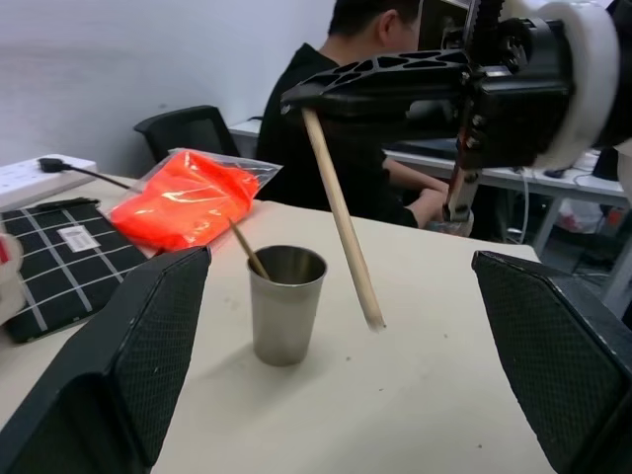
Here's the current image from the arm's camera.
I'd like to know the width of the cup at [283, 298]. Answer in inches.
Roughly 2.0 inches.
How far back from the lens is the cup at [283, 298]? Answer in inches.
11.1 inches.
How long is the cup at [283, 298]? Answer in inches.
3.9 inches.
